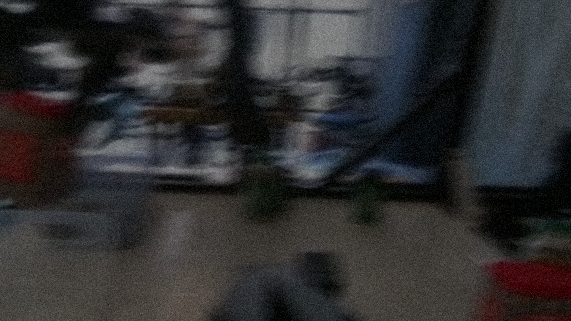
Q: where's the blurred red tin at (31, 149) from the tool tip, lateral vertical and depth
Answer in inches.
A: 6.0 to the left, 0.1 up, 7.6 forward
